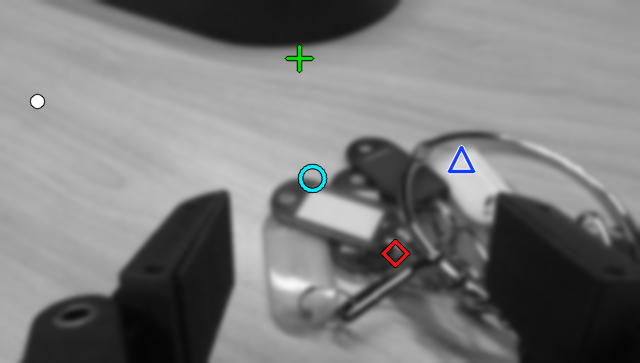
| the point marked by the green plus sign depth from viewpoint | 23 cm |
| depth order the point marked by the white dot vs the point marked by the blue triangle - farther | The point marked by the white dot |
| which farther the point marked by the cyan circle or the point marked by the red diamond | The point marked by the cyan circle |
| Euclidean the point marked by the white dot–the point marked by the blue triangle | 19 cm |
